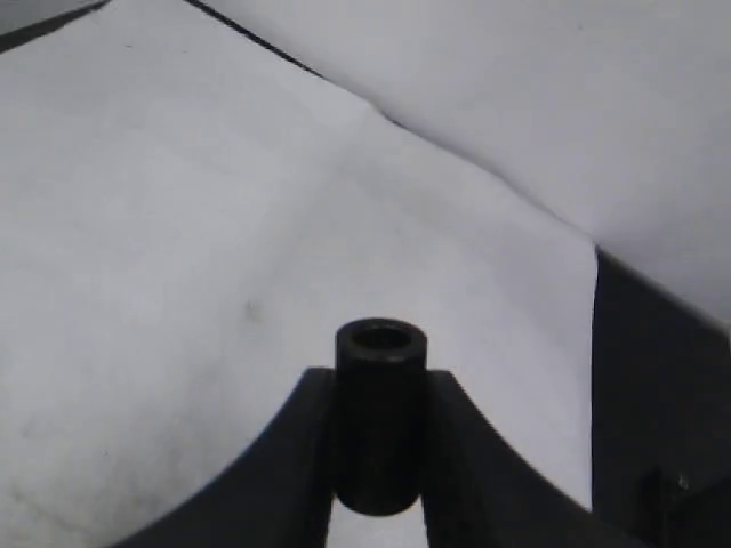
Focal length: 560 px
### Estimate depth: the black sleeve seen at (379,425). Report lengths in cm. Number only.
10.2

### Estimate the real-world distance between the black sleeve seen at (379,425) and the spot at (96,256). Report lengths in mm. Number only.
345

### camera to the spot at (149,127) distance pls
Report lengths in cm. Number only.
49.8

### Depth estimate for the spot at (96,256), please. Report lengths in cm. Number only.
39.0

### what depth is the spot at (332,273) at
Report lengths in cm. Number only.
47.1

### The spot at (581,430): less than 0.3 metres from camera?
no

